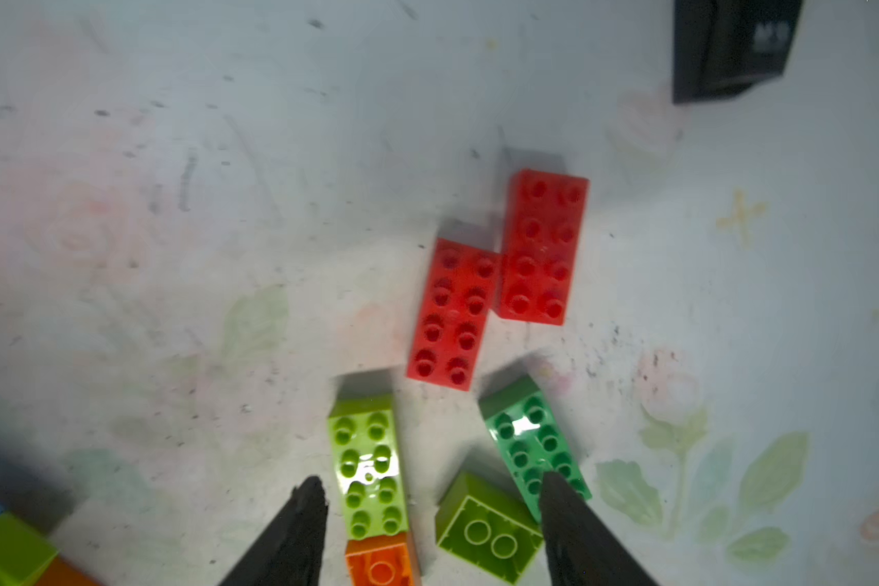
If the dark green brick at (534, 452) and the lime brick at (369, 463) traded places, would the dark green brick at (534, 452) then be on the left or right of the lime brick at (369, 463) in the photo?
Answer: left
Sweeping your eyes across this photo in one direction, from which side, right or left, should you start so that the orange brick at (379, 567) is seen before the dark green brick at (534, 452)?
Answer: left
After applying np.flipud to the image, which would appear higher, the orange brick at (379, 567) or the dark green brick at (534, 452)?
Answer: the orange brick
